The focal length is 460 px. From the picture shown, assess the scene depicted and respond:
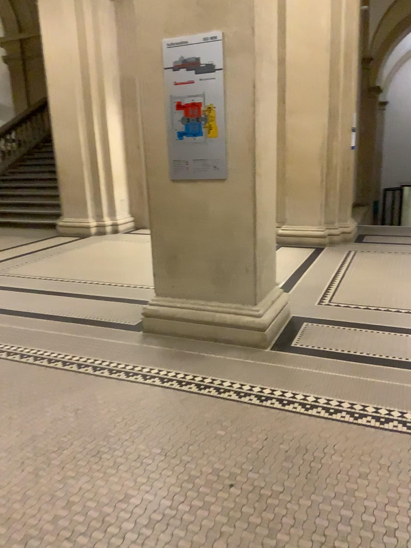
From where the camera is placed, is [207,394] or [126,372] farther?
[126,372]

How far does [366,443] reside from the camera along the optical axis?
2.14 meters

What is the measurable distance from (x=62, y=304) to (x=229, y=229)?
196 centimetres

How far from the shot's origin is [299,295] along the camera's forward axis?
4277 millimetres

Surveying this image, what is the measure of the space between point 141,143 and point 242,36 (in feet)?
3.26

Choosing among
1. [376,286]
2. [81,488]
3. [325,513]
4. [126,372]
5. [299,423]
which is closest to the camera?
[325,513]

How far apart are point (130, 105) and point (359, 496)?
2847 millimetres

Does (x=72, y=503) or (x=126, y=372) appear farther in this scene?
(x=126, y=372)

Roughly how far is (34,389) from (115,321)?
117 cm

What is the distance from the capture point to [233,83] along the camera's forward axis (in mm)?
2902

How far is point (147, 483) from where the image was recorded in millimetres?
1922

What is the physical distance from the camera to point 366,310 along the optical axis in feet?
12.5

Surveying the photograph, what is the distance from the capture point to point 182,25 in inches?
116

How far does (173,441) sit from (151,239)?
1624 mm

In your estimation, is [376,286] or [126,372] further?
[376,286]

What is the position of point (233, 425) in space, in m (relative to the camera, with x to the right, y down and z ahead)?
(0.15, 0.80, 2.31)

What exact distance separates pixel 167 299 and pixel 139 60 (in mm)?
1719

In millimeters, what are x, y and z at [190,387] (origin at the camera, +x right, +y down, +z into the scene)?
(-83, 709, 2703)

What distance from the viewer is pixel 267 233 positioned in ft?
11.4

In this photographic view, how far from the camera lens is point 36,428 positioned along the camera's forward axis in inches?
92.2

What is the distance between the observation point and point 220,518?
5.69 feet

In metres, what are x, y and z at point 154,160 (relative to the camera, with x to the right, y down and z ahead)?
(-0.36, -0.77, 3.26)

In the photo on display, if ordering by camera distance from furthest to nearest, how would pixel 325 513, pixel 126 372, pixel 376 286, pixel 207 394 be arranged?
pixel 376 286 > pixel 126 372 > pixel 207 394 > pixel 325 513
